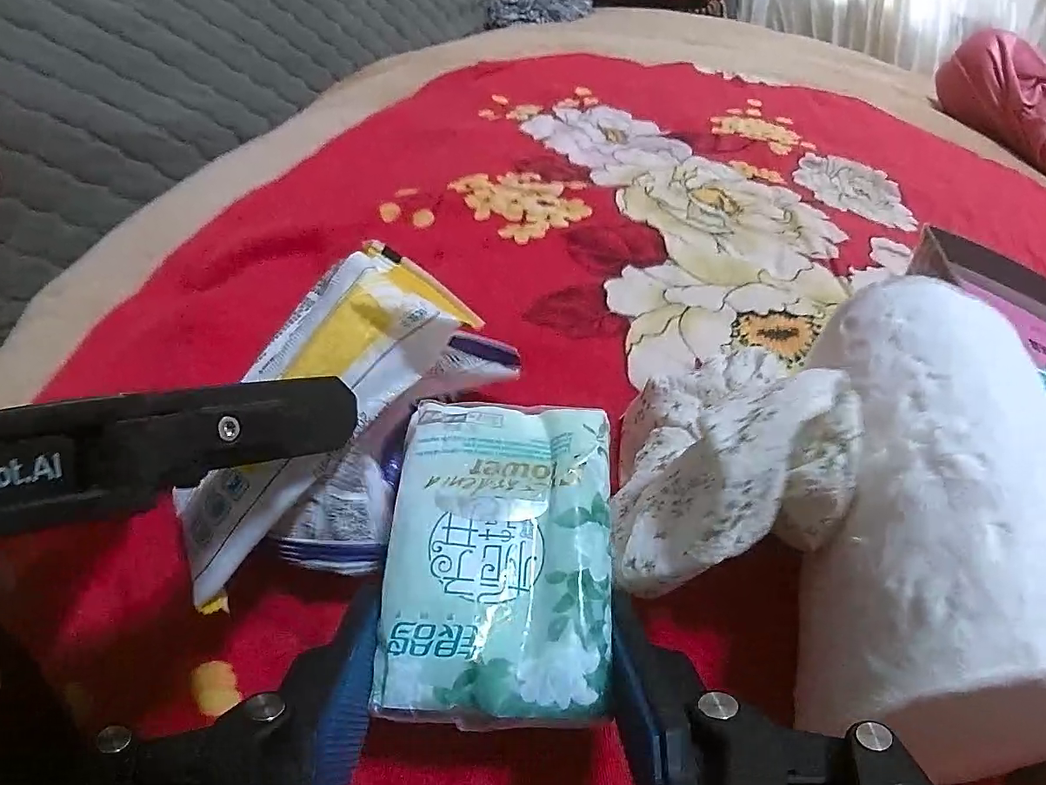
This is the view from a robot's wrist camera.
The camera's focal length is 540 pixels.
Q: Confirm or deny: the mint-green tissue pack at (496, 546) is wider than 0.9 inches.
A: Yep
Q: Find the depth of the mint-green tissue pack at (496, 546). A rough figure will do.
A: 11 centimeters
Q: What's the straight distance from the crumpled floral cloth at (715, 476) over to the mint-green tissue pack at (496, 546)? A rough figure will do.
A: 5 centimeters
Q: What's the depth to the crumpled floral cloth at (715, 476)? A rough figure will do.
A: 11 centimeters
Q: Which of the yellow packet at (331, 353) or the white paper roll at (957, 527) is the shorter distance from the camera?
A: The white paper roll
